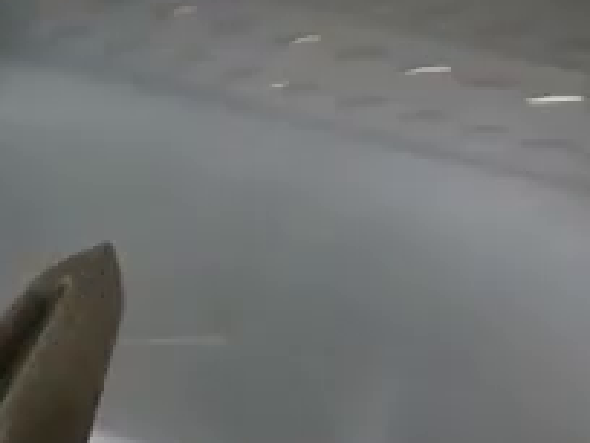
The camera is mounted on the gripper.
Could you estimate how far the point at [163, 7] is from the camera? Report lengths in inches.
That's 16.0 inches.
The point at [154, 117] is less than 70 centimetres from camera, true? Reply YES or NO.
YES
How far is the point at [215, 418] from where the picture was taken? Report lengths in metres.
It's 0.338 metres away.
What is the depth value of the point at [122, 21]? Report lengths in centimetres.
It's 42.1 centimetres away.
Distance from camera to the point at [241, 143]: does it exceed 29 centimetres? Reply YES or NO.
YES
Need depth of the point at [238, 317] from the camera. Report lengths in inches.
I'd estimate 14.2 inches.
